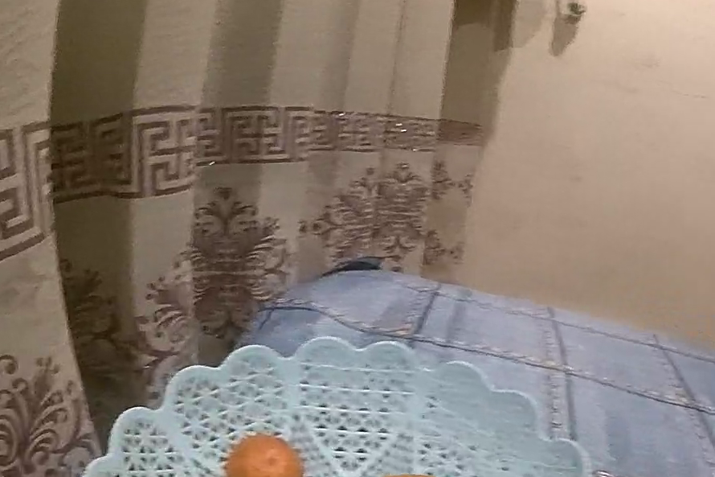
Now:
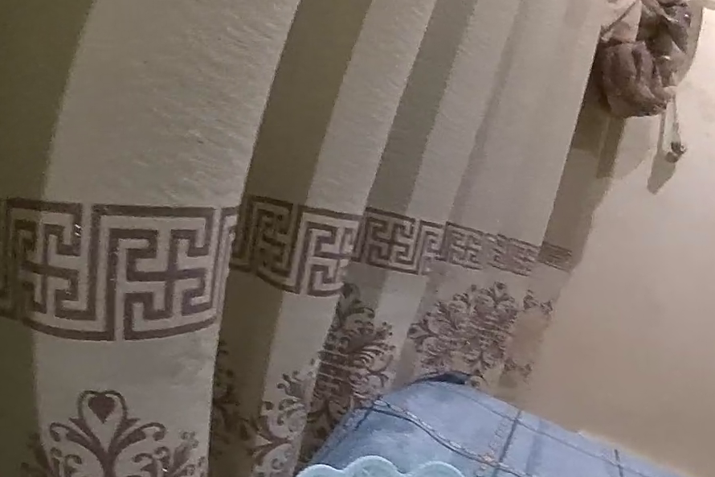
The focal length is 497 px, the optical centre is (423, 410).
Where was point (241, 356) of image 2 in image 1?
[109, 279]
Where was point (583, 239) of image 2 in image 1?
[492, 113]
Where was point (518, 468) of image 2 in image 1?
[437, 337]
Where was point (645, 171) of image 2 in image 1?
[545, 36]
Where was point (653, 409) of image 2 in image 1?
[595, 270]
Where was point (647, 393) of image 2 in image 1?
[585, 255]
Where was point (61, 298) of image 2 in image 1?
out of view
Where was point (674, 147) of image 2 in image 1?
[573, 9]
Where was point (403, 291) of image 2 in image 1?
[282, 182]
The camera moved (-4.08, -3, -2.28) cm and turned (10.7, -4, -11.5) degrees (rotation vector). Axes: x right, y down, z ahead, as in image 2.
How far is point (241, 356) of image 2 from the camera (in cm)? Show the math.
Same point in image 1: (109, 279)
Lens distortion: too large to triangulate
Estimated depth ~ 28.9 cm
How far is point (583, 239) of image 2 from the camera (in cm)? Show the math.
Same point in image 1: (492, 113)
Lens distortion: too large to triangulate
Estimated depth ~ 104.6 cm
